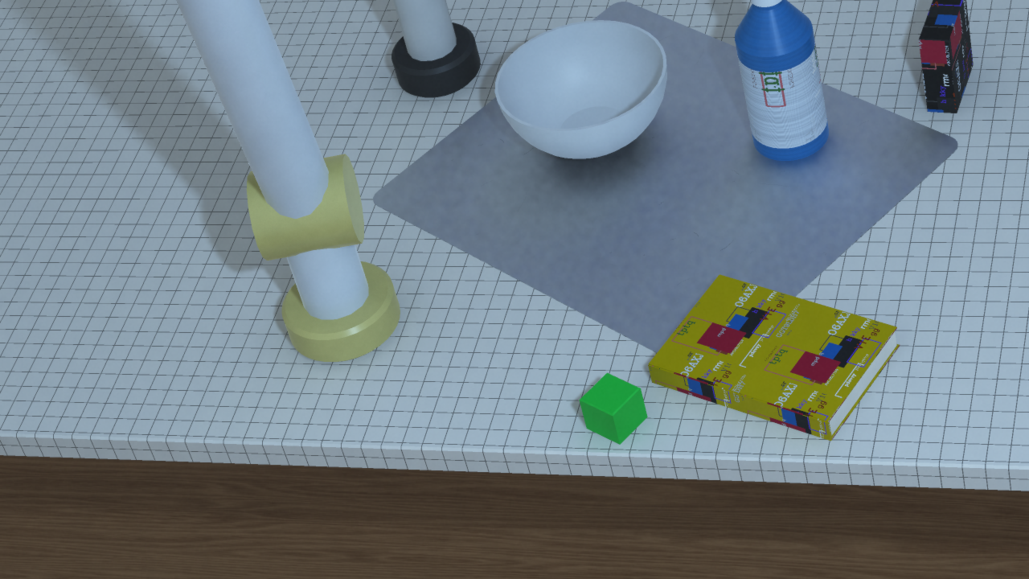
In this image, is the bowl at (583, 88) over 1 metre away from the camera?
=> Yes.
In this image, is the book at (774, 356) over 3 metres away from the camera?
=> No.
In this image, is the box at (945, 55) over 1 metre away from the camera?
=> Yes.
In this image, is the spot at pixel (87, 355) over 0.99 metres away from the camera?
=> Yes.
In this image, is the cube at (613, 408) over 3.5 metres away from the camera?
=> No.
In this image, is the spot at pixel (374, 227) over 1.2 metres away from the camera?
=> Yes.
